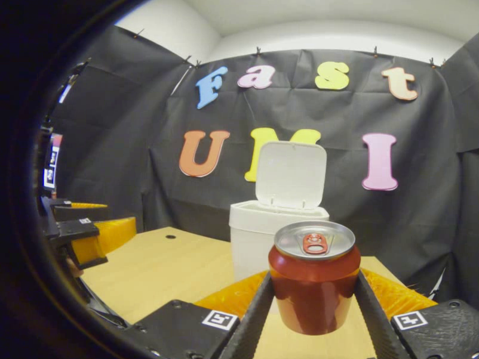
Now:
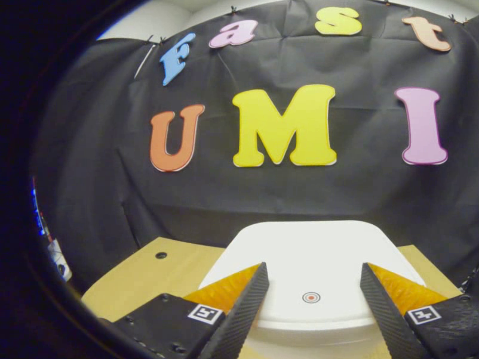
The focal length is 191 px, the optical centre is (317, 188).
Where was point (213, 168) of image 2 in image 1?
[228, 179]
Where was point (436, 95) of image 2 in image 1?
[393, 139]
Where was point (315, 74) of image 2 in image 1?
[309, 121]
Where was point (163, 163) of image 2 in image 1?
[189, 169]
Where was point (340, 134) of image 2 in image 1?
hidden
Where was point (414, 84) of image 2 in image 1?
[379, 130]
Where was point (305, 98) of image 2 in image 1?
[299, 139]
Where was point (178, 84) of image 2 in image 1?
[210, 110]
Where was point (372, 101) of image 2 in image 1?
[346, 144]
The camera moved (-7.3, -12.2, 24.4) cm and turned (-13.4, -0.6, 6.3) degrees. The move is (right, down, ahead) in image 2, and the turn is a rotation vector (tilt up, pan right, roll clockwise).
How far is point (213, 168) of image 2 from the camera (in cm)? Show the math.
Match in image 1: (228, 179)
Lens distortion: too large to triangulate
Estimated depth ≈ 59.8 cm
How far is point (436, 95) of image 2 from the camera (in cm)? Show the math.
Match in image 1: (393, 139)
Lens distortion: too large to triangulate
Estimated depth ≈ 48.0 cm
